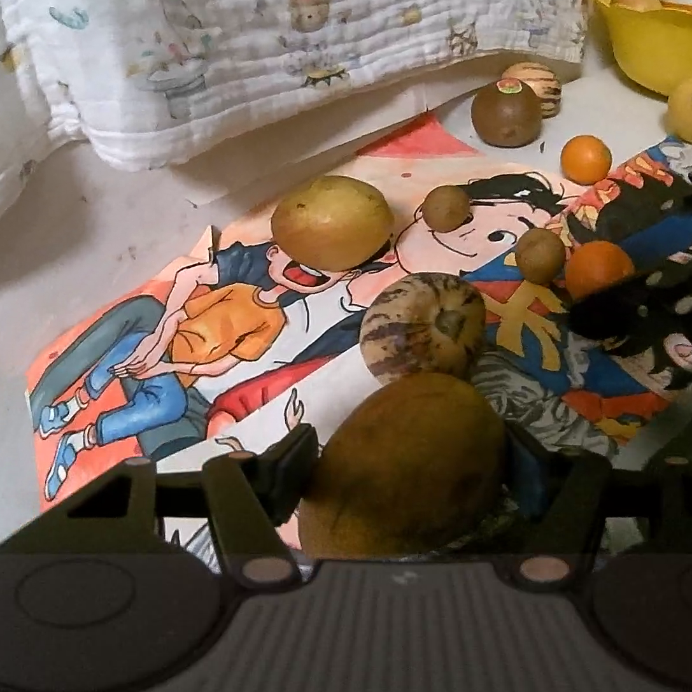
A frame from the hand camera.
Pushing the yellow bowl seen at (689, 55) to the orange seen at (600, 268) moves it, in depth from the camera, closer
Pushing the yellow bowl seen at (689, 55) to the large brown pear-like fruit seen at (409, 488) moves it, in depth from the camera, closer
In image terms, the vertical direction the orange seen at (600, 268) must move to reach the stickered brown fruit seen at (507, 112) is up.
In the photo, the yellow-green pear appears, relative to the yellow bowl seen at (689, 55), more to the left.
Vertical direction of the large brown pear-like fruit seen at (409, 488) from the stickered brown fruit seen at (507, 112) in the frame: down
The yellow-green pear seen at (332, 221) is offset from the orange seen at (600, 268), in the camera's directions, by 0.121 metres to the left, 0.030 metres up and 0.056 metres forward.
